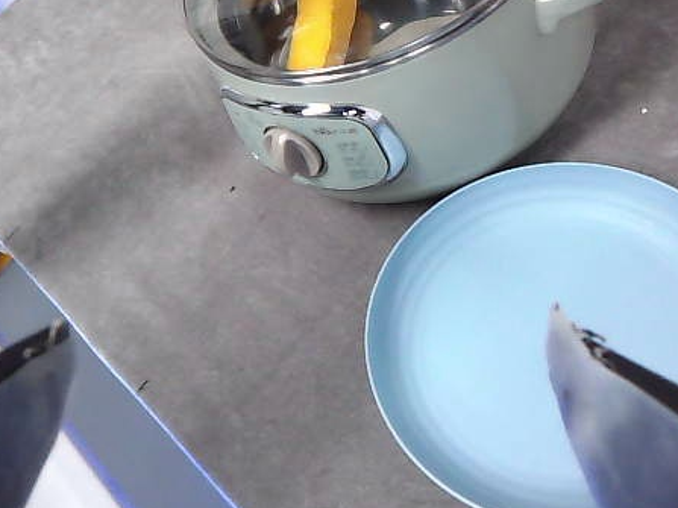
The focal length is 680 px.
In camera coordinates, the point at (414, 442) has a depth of 362 millimeters.
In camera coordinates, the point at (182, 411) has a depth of 435 millimeters.
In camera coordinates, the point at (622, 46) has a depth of 465 millimeters.
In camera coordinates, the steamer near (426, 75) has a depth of 346 millimeters.
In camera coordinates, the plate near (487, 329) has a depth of 391 millimeters.
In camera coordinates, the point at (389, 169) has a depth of 390 millimeters.
